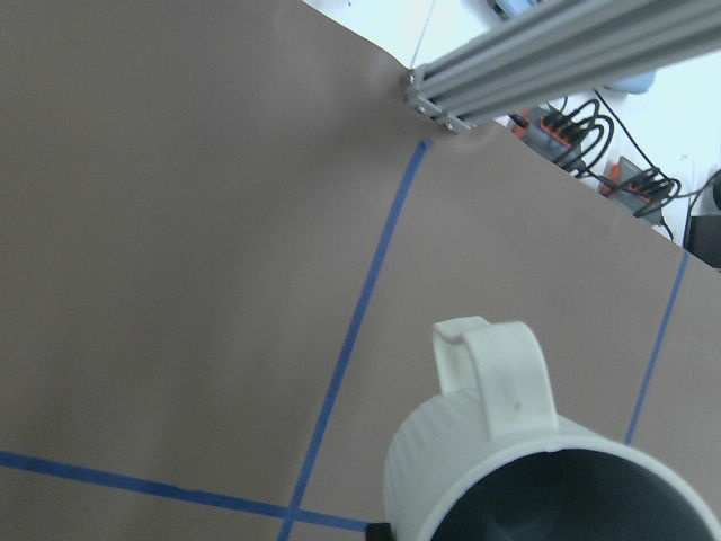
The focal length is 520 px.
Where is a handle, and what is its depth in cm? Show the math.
Location: (497, 360)
Opposite edges: (486, 322), (503, 435)
Apparent size = √((503 - 486)² + (435 - 322)²) = 114 px
Real size ≈ 3.0 cm
Distance from the camera = focal length × real size / apparent size = 520 × 3.0 / 114 = 13.7 cm
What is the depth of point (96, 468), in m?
0.386
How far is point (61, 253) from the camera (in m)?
0.367
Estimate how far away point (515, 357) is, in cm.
13.8
